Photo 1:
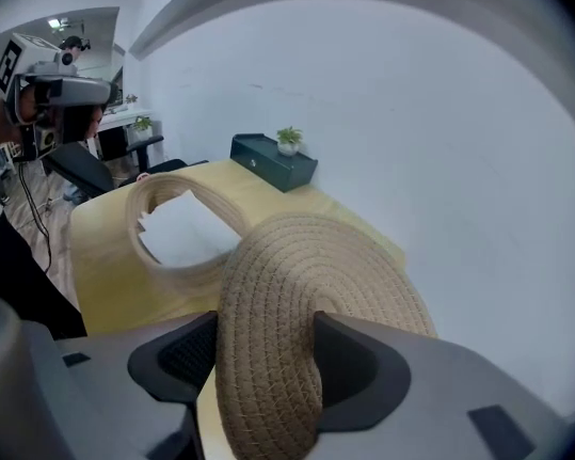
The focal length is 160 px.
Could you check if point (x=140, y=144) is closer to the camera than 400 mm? nope
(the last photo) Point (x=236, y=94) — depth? 515 mm
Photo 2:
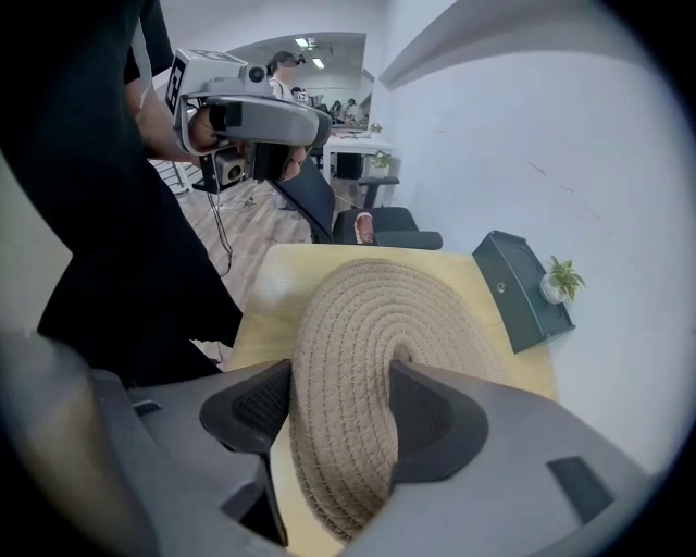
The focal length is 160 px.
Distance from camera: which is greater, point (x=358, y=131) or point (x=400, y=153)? point (x=358, y=131)
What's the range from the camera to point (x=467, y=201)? 493 mm
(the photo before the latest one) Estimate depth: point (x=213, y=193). 231 mm
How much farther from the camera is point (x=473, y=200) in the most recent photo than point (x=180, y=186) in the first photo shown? 226 mm
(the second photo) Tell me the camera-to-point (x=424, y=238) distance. 522 mm
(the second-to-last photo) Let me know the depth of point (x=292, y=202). 413 mm
